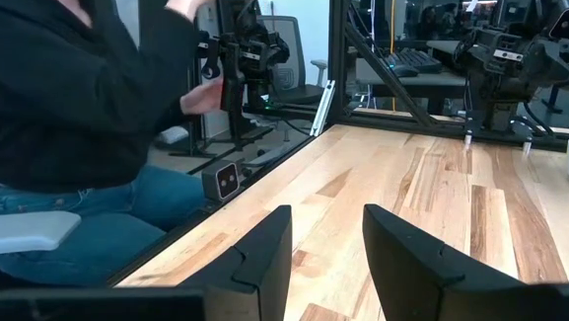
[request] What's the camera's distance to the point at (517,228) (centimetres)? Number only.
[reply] 38.4
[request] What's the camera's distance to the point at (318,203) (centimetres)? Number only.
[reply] 45.9
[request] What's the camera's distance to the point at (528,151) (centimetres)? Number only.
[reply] 60.1
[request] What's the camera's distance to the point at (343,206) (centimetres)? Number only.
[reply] 44.8
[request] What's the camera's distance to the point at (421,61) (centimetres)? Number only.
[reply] 116.9
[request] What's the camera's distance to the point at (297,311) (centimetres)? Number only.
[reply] 28.8
